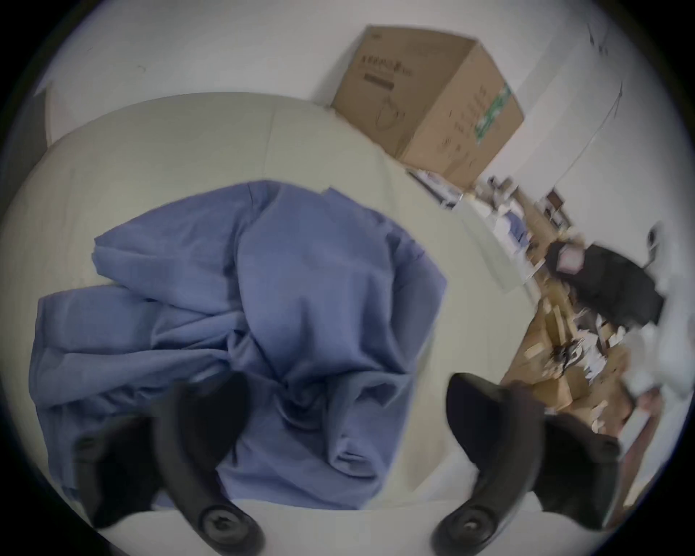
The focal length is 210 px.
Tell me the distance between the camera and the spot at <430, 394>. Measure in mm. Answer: 192 millimeters.
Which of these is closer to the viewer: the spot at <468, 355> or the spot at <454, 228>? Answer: The spot at <468, 355>.
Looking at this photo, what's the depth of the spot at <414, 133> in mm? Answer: 486 millimeters.
